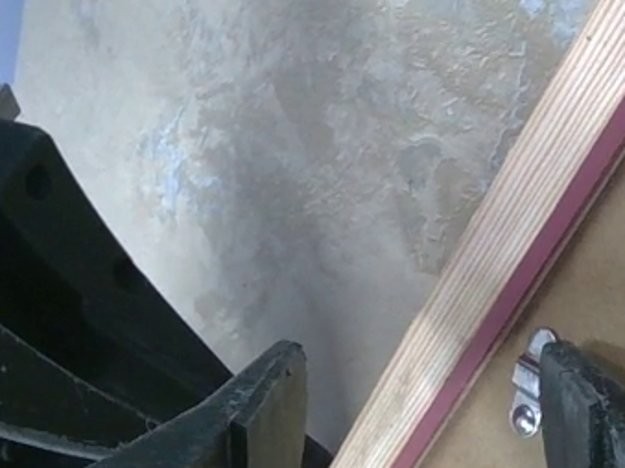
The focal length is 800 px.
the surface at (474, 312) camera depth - 0.160 meters.
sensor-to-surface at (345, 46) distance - 0.222 meters.
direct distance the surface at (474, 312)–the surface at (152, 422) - 0.078 meters.
